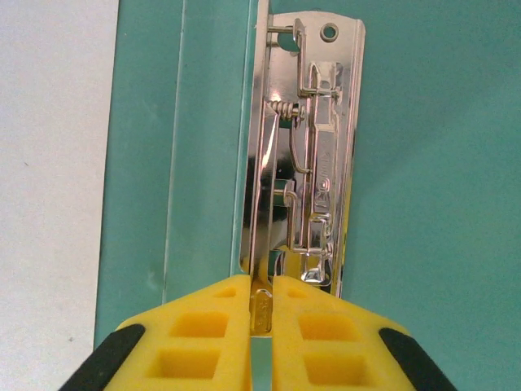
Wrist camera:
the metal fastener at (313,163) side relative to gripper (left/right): Right
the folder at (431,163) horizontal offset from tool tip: Right 55 mm
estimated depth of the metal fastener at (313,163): 98 mm
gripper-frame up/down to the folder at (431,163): Up 30 mm
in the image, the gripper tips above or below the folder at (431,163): Below
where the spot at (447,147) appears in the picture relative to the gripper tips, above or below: Above
